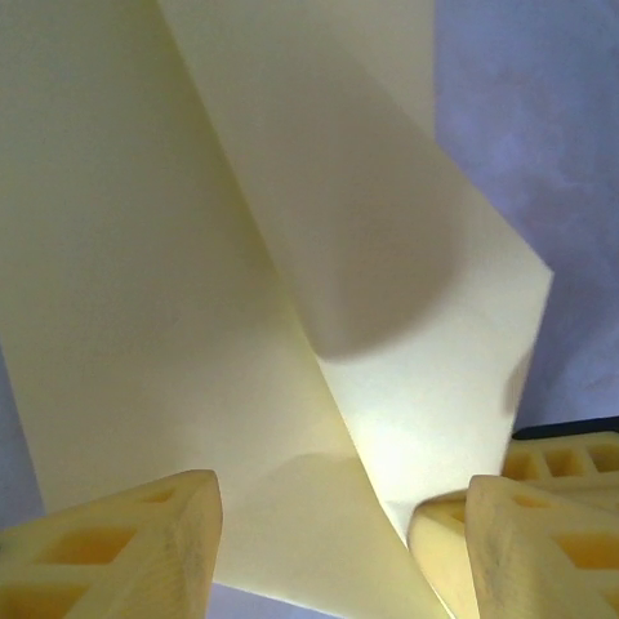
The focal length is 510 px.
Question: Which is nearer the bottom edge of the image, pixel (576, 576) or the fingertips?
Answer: Pixel (576, 576)

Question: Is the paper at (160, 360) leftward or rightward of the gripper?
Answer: Left

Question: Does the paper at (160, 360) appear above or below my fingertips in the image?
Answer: Above

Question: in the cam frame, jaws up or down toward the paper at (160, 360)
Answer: Up

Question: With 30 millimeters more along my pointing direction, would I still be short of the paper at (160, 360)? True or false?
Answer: False

